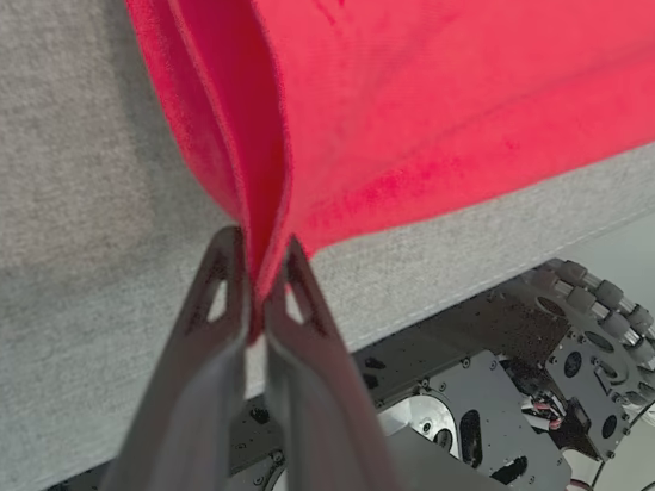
point <97, 173> camera range (centimeters): 10.4
point <541, 5> camera range (centimeters): 12.8
point <36, 402> camera range (centimeters): 11.5
point <575, 273> camera range (centimeters): 54.7
point <469, 104> camera range (centimeters): 12.6
point <204, 372> camera range (centimeters): 7.2
point <16, 49> distance to camera (centimeters): 8.8
dist point <469, 104> to point <575, 273> (centimeters): 46.2
